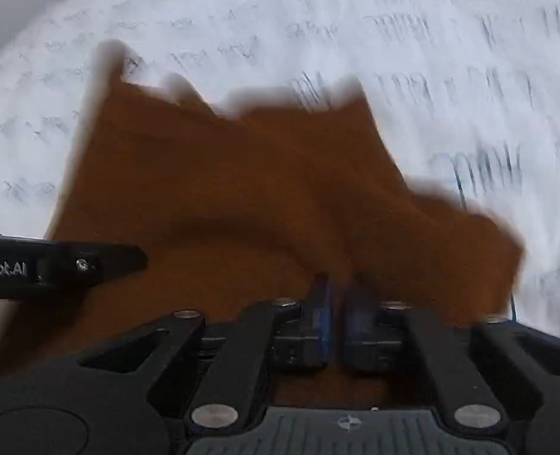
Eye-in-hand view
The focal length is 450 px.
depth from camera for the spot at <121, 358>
8.3cm
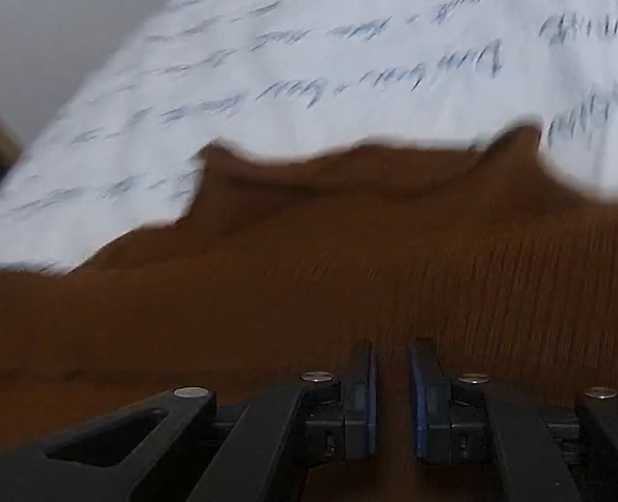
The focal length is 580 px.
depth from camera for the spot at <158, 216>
32.8cm
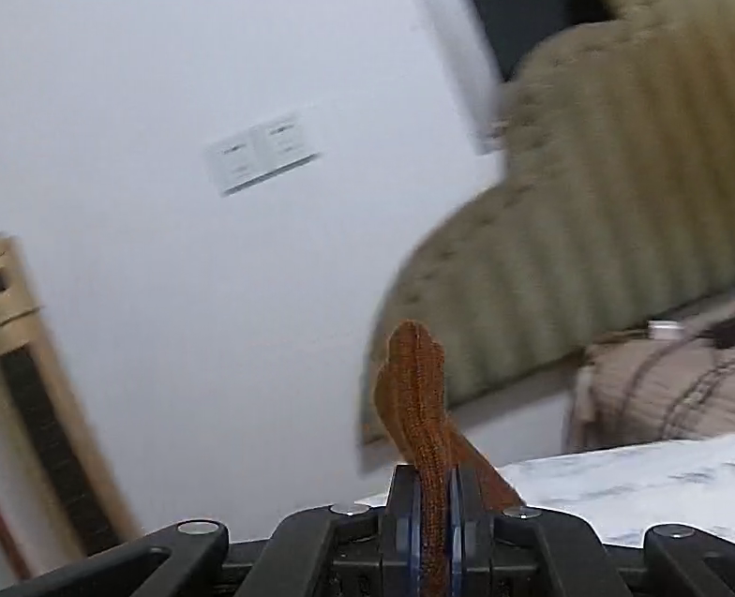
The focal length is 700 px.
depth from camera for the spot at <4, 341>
93.8cm
